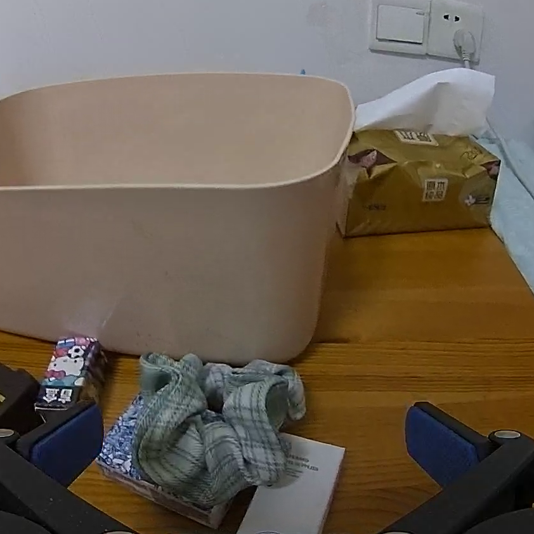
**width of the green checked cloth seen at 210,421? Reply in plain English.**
The green checked cloth seen at 210,421 measures 5.6 centimeters across.

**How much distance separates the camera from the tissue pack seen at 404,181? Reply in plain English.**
The range from the camera to the tissue pack seen at 404,181 is 33.6 centimeters.

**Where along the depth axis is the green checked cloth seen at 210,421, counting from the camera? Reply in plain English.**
The estimated depth of the green checked cloth seen at 210,421 from the camera is 18.4 centimeters.

